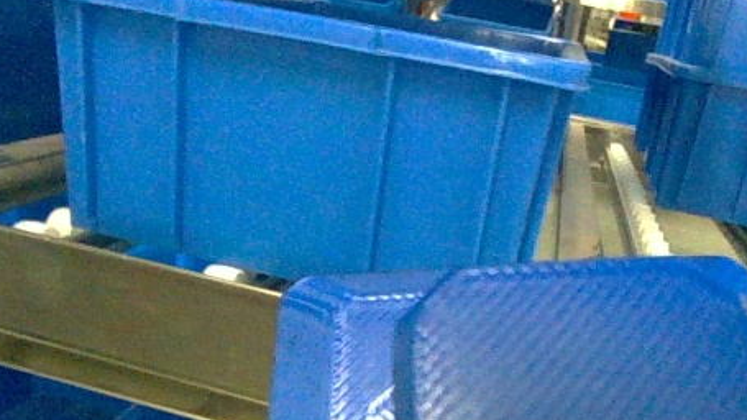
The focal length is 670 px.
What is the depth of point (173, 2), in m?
0.378
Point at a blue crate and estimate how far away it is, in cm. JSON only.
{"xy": [426, 127], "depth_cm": 38.8}
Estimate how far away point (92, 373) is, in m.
0.406
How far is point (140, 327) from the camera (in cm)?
38.9
